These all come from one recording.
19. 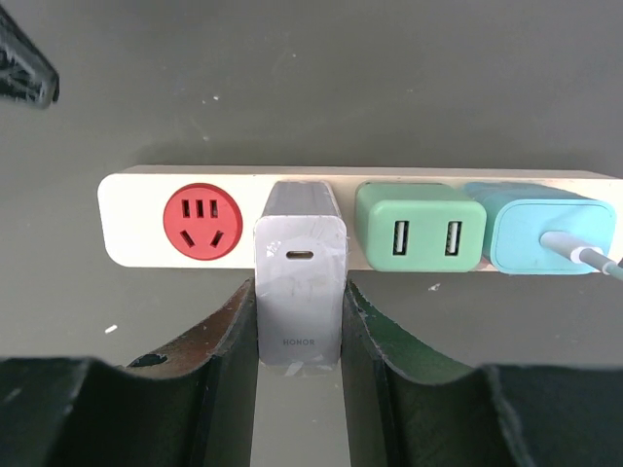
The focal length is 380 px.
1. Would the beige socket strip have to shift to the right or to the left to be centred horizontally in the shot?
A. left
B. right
B. right
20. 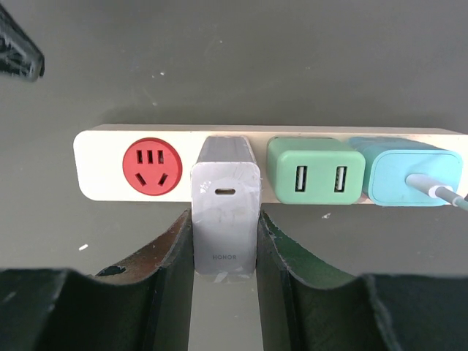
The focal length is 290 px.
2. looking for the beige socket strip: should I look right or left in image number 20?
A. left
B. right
A. left
